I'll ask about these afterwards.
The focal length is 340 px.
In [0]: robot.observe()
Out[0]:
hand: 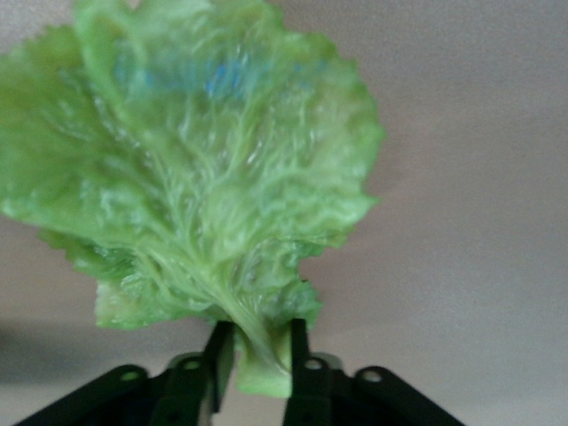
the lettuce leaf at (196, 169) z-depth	105mm.
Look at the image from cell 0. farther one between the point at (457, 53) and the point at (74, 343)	The point at (74, 343).
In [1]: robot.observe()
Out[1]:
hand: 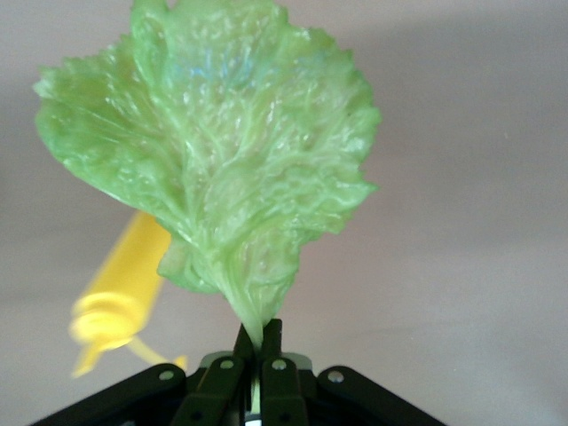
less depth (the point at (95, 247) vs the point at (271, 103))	The point at (271, 103).
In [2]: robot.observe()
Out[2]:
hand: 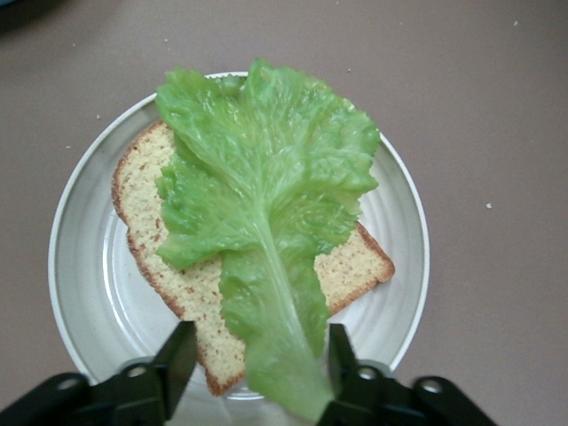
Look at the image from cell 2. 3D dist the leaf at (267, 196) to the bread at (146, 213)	68mm.
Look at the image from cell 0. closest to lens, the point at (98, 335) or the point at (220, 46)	The point at (220, 46).
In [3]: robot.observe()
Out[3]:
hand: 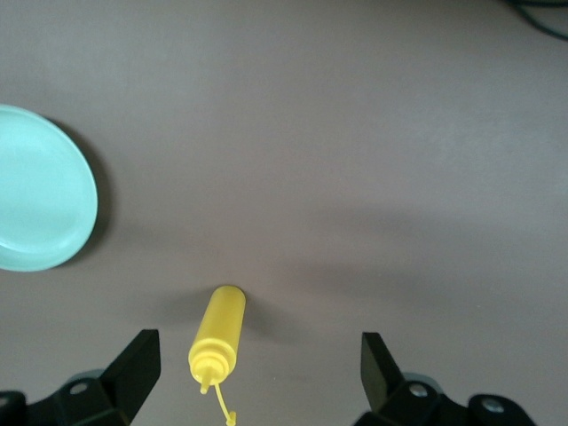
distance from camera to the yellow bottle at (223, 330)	361mm.
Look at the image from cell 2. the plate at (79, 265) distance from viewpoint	186mm.
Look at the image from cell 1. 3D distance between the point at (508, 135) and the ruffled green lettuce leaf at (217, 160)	329mm.
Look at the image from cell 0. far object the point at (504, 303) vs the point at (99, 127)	The point at (504, 303).
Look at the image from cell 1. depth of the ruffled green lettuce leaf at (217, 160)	113mm.
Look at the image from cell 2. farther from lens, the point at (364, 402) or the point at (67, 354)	The point at (67, 354).
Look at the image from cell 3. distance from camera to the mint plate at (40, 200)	432mm.
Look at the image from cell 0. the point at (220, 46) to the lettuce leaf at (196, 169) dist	35mm.
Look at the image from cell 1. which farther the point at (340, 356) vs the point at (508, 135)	The point at (340, 356).
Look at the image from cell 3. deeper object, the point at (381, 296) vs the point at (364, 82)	The point at (381, 296).
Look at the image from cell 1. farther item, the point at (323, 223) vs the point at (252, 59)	The point at (323, 223).
